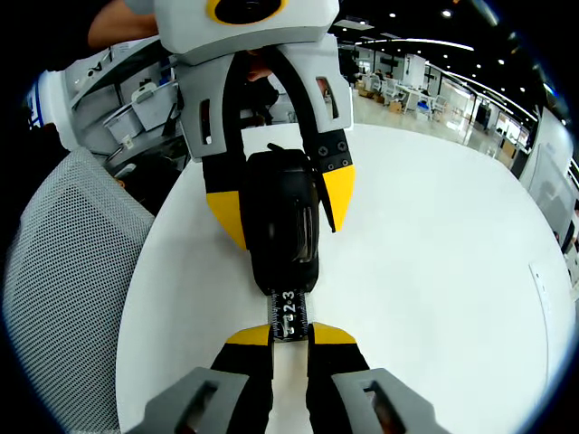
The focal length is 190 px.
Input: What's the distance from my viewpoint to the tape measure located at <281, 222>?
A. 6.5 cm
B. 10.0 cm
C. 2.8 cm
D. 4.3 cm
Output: B
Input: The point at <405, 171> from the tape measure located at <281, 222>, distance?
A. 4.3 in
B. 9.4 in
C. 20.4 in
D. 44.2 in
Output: B
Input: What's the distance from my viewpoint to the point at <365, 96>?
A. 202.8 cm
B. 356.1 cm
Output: B
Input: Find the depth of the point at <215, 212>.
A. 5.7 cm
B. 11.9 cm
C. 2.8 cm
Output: B
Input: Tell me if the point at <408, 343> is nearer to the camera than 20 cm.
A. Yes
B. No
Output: A
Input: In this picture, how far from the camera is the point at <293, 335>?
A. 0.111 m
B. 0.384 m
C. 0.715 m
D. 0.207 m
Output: A
